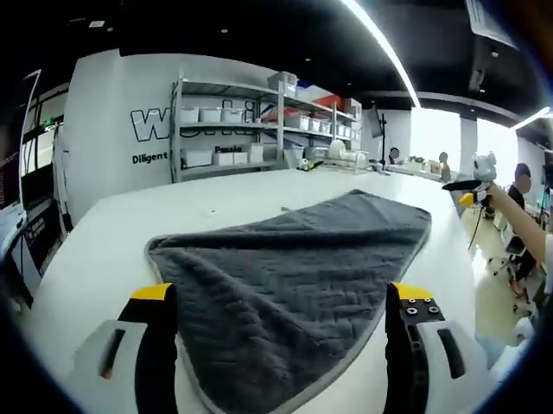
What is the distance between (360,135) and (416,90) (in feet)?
8.031

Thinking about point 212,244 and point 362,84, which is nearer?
point 212,244

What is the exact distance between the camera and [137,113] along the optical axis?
1643 millimetres

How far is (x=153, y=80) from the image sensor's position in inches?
63.86

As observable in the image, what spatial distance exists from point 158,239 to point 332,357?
313 mm

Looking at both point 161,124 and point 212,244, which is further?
point 161,124

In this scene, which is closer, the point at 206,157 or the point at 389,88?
the point at 206,157

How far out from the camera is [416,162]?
270.9 centimetres

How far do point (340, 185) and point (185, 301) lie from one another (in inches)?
31.72

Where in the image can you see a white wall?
[120, 130]

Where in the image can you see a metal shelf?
(259, 121)

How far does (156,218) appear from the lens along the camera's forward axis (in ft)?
1.365

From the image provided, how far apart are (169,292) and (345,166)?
1403mm

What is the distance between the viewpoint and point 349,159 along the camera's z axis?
1270 mm

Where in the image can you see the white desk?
[104, 251]

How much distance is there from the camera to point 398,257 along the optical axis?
0.806 ft

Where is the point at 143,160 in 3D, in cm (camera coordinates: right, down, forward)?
(-185.5, -61.6, 190.4)

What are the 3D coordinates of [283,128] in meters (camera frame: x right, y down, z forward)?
(0.055, -1.219, 2.700)

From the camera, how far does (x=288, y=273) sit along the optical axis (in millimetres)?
221

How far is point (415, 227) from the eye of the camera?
1.090 ft
